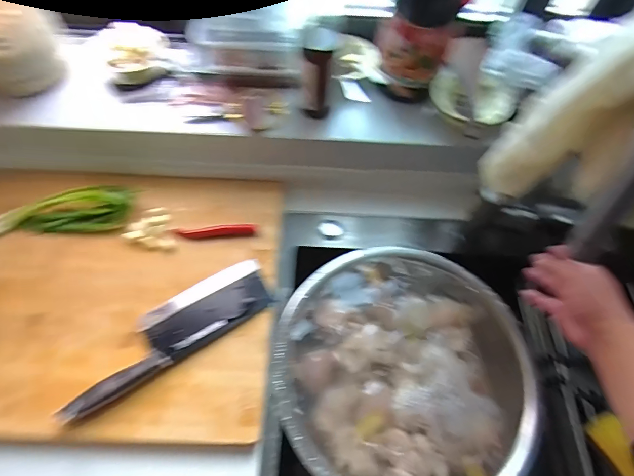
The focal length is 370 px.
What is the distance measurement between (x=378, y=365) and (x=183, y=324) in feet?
0.96

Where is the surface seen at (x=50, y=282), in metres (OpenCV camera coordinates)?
(-0.402, 0.068, 0.559)

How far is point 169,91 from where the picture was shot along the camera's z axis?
24.18 inches

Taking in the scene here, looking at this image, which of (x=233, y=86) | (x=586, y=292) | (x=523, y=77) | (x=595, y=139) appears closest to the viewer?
(x=595, y=139)

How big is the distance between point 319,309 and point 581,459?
1.348 ft

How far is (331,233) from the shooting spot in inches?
24.96

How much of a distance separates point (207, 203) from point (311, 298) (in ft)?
0.79

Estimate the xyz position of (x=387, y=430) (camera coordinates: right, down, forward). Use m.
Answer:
(0.099, 0.271, 0.520)

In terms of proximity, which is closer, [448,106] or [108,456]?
[108,456]

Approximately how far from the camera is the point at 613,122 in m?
0.29

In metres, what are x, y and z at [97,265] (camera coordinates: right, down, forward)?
(-0.333, 0.042, 0.562)

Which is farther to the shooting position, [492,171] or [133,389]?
[133,389]

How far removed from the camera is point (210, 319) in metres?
0.53

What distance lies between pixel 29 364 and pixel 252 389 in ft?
0.98

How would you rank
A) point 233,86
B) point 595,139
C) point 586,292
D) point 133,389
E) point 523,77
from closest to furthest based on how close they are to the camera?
point 595,139, point 586,292, point 133,389, point 523,77, point 233,86

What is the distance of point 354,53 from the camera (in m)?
0.62

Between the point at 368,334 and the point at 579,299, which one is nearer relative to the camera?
the point at 579,299

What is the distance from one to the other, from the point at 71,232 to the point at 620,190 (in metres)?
0.68

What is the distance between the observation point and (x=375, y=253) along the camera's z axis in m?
0.61

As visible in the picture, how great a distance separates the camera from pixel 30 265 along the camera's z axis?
555 mm

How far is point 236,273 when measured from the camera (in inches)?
22.52

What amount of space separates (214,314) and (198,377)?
0.09 m

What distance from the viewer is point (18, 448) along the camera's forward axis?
41.8cm
